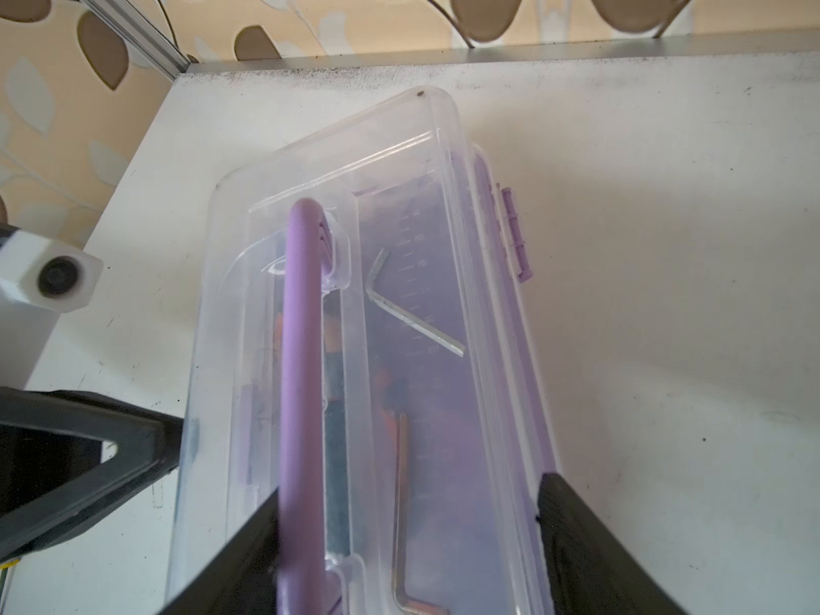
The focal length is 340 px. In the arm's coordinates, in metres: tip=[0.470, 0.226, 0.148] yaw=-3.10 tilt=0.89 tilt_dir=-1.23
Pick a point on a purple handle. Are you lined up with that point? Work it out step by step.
Purple handle: pixel (308, 236)
Going straight down, the gripper lands at: (492, 465)
Gap right in the picture: about -0.024 m
Gap up in the picture: about 0.066 m
Picture right, in the arm's axes = (cos(yaw), sin(yaw)) = (cos(-3.10), sin(-3.10)) = (-0.999, -0.042)
Picture up, in the arm's axes = (-sin(yaw), cos(yaw)) = (0.042, -0.999)
Move = gap right * picture right + gap up * picture up = -0.024 * (-0.999, -0.042) + 0.066 * (0.042, -0.999) = (0.027, -0.065) m
Target = tip + move = (0.470, 0.226) + (0.027, -0.065) = (0.497, 0.161) m
Distance to move = sqrt(0.027^2 + (-0.065)^2) = 0.070 m
Lined up (within 0.02 m)? 0.070 >= 0.02, so no
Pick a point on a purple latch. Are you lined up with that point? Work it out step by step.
Purple latch: pixel (523, 267)
Going straight down, the gripper lands at: (492, 465)
Gap right in the picture: about 0.032 m
Gap up in the picture: about 0.119 m
Picture right, in the arm's axes = (cos(yaw), sin(yaw)) = (cos(-3.10), sin(-3.10)) = (-0.999, -0.042)
Picture up, in the arm's axes = (-sin(yaw), cos(yaw)) = (0.042, -0.999)
Move = gap right * picture right + gap up * picture up = 0.032 * (-0.999, -0.042) + 0.119 * (0.042, -0.999) = (-0.027, -0.120) m
Target = tip + move = (0.470, 0.226) + (-0.027, -0.120) = (0.443, 0.106) m
Distance to move = sqrt((-0.027)^2 + (-0.120)^2) = 0.123 m
Lined up (within 0.02 m)? 0.123 >= 0.02, so no
